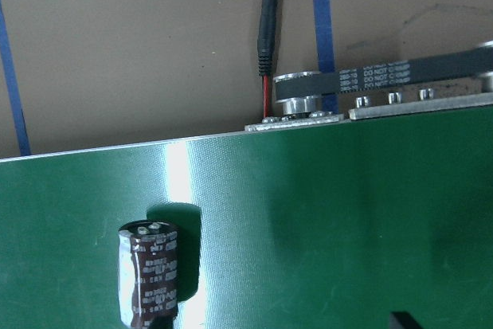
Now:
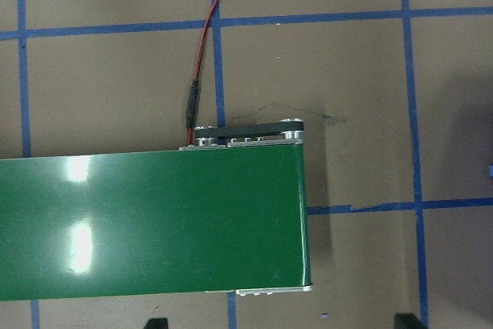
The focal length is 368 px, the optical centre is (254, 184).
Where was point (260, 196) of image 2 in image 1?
[428, 226]
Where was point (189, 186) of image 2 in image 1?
[271, 206]
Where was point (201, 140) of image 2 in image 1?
[290, 103]
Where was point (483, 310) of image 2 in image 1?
out of view
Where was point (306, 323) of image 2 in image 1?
out of view
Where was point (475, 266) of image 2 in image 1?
out of view
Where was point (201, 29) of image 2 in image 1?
out of view
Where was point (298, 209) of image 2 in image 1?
out of view
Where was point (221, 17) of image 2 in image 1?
out of view
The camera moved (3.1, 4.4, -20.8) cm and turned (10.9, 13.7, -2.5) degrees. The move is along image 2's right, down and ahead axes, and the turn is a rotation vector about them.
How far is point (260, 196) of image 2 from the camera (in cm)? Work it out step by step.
Same point in image 1: (428, 226)
Lens distortion: small
Without the rotation = (428, 226) rotated by (-10.9, -13.7, 2.5) degrees = (331, 299)
Disparity in y = 299 - 196 = 103 px
Pixels from centre = 299 - 184 = 115 px
Depth = (focal length * move down - pixels from centre * move ahead) / disparity = (368 * 4.4 - 115 * (-20.8)) / 103 = (1619.2 - (-2392)) / 103 = 4011.2 / 103 = 38.9 cm
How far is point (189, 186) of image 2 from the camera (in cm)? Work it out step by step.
Same point in image 1: (271, 206)
Lens distortion: small
Without the rotation = (271, 206) rotated by (-10.9, -13.7, 2.5) degrees = (178, 278)
Disparity in y = 278 - 186 = 92 px
Pixels from centre = 278 - 184 = 94 px
Depth = (focal length * move down - pixels from centre * move ahead) / disparity = (368 * 4.4 - 94 * (-20.8)) / 92 = (1619.2 - (-1955.2)) / 92 = 3574.4 / 92 = 38.9 cm
